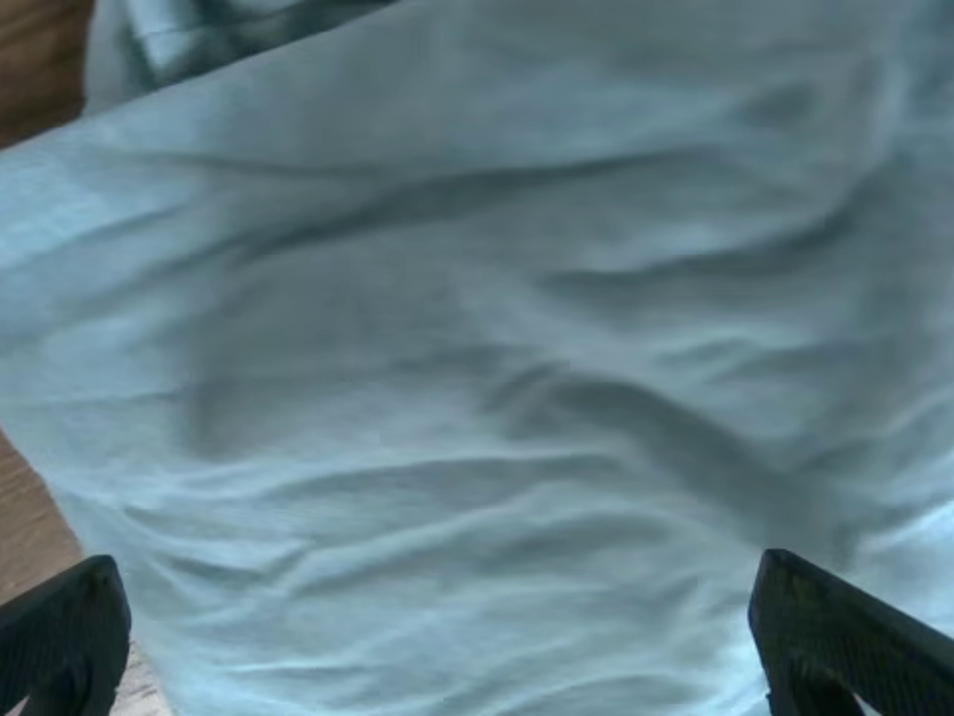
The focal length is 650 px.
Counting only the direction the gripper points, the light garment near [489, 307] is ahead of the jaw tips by 4 cm.
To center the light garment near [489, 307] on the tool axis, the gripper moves 1 cm to the right and 3 cm up.
